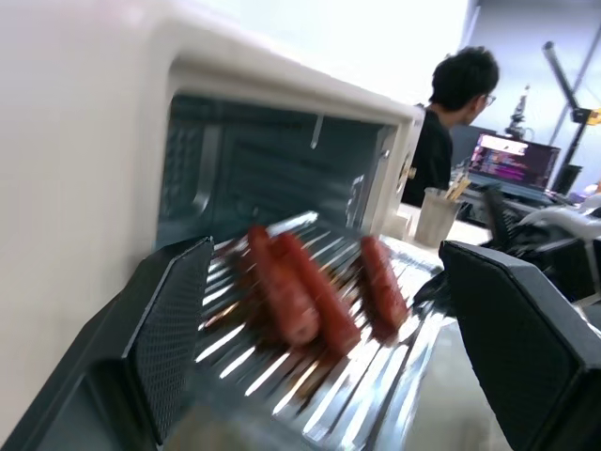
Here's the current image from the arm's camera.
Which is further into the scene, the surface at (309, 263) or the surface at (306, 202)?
surface at (306, 202)
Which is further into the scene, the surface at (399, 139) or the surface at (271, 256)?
surface at (399, 139)
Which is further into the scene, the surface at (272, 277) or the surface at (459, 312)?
surface at (272, 277)
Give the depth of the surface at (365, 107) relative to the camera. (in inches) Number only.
9.8
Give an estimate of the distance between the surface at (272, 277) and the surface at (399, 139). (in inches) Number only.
8.0
